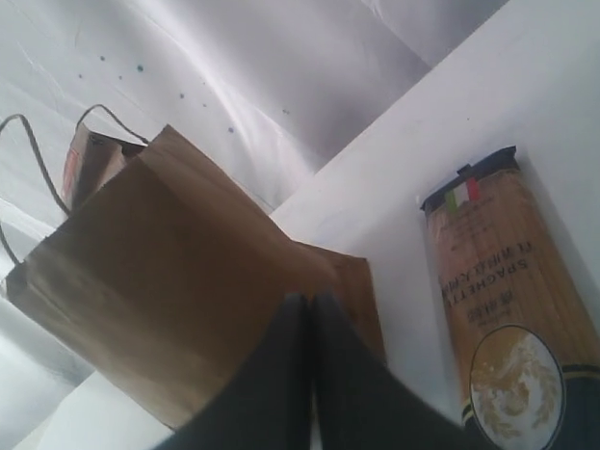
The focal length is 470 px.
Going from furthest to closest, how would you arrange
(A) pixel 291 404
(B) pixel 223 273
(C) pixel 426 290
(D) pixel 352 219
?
(D) pixel 352 219 > (C) pixel 426 290 > (B) pixel 223 273 > (A) pixel 291 404

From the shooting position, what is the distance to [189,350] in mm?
336

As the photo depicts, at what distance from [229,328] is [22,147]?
732 millimetres

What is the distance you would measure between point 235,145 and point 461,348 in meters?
0.64

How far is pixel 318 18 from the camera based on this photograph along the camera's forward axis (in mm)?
735

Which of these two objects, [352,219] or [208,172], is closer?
[208,172]

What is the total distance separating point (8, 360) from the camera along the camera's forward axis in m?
1.16

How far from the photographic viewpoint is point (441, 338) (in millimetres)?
379

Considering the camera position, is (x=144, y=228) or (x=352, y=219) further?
(x=352, y=219)

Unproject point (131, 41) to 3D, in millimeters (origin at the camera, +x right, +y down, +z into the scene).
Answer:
(-272, -296, 760)

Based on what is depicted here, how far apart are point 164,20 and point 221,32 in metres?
0.09

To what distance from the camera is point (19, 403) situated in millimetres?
1255

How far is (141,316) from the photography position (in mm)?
319

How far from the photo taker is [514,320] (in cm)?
30.9

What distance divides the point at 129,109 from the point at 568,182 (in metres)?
0.71

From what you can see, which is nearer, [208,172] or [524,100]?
[208,172]

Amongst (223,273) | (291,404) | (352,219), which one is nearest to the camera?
(291,404)

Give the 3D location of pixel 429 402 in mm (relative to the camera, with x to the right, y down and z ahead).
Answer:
(93, 127, 350)

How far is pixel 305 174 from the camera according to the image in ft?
3.02

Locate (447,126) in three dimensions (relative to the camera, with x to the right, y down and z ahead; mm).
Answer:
(185, -123, 593)

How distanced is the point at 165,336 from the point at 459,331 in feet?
0.67

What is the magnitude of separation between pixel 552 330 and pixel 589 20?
1.268ft

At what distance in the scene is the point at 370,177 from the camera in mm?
667
